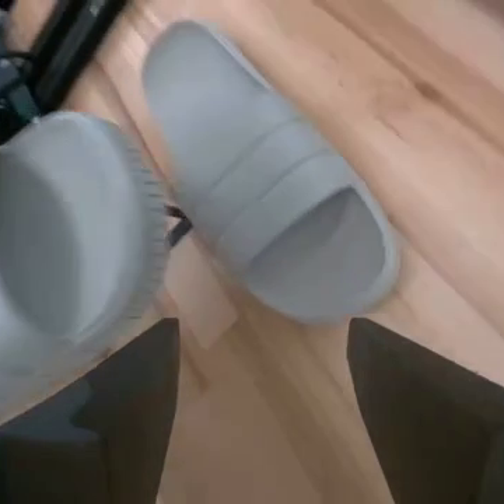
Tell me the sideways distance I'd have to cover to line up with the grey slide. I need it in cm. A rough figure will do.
right: 2 cm
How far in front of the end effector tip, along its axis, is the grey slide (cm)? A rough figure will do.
16 cm
